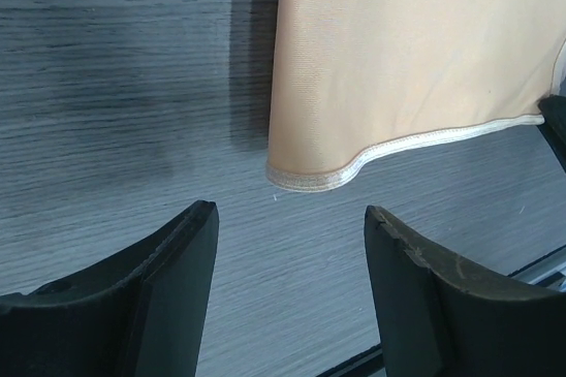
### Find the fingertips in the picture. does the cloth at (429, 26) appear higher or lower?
Higher

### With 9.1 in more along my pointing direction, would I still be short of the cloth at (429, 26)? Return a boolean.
False

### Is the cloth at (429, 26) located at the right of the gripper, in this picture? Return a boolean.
True

